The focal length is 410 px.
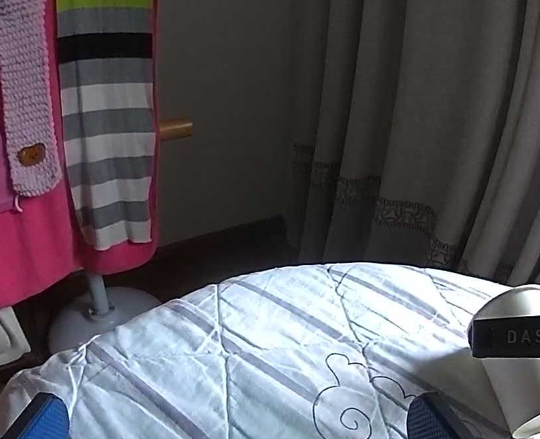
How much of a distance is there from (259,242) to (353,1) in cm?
94.3

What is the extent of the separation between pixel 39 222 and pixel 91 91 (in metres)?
0.304

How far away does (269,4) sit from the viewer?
1153 mm

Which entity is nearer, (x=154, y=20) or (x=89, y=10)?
(x=89, y=10)

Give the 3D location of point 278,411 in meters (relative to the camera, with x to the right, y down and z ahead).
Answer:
(0.006, 0.115, 0.228)

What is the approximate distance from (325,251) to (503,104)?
0.733m

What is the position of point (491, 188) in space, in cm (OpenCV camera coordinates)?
(45.2, -7.6, 74.8)

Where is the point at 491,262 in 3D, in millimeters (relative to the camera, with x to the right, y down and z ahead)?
(470, 74, 771)

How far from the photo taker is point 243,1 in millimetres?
1110

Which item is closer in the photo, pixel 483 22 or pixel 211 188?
pixel 483 22

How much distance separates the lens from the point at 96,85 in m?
0.752

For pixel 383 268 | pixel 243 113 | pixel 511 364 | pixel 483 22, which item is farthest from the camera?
pixel 243 113

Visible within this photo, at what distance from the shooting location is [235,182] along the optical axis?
4.584ft

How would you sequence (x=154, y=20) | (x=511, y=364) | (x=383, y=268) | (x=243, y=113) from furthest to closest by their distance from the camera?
(x=243, y=113) > (x=154, y=20) > (x=383, y=268) > (x=511, y=364)

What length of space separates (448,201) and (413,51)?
348mm

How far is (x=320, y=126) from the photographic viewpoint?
114.7 cm

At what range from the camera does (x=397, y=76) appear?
3.079 feet

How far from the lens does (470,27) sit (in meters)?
0.715

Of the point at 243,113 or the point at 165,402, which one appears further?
the point at 243,113

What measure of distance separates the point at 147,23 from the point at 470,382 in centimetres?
83.6

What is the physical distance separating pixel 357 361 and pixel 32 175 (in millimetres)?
738

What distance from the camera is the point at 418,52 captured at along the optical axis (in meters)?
0.835

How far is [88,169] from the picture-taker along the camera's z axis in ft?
2.646
